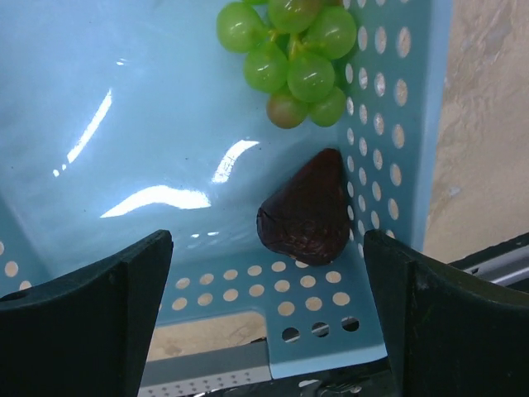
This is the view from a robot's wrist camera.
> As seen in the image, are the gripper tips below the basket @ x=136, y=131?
yes
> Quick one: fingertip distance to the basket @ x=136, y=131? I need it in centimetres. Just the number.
8.9
